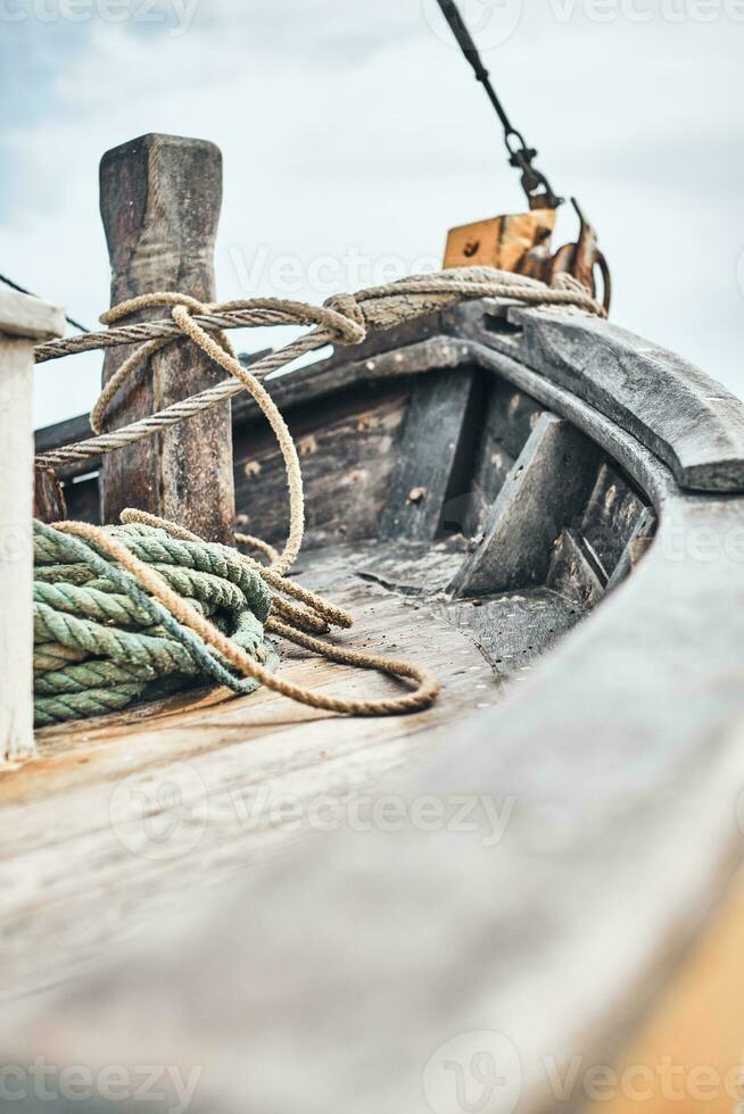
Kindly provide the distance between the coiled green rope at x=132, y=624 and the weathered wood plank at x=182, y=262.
~0.90 m
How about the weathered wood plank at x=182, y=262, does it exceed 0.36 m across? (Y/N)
N
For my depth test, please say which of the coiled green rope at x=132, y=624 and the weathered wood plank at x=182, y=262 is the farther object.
the weathered wood plank
